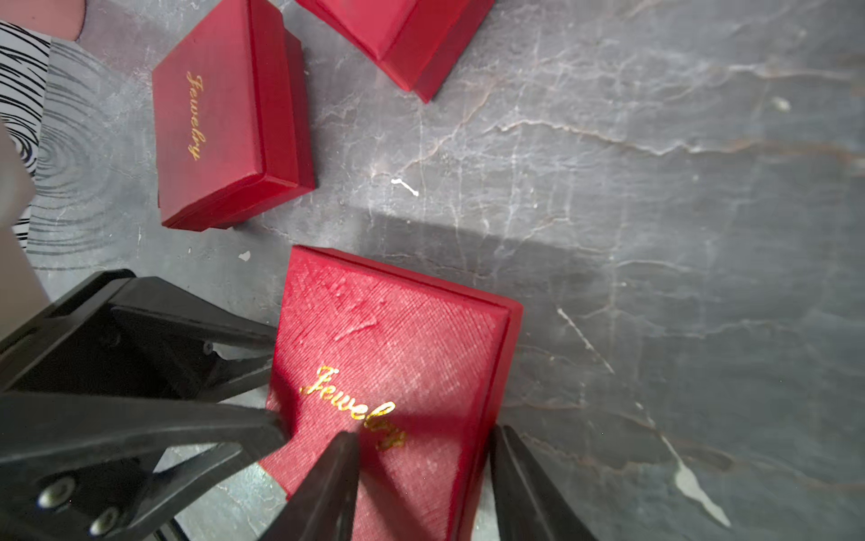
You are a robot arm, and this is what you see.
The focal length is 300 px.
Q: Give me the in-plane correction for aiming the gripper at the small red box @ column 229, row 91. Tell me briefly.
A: Approximately 87 millimetres left and 94 millimetres up.
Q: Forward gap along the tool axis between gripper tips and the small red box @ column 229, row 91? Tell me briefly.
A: Around 89 millimetres to go.
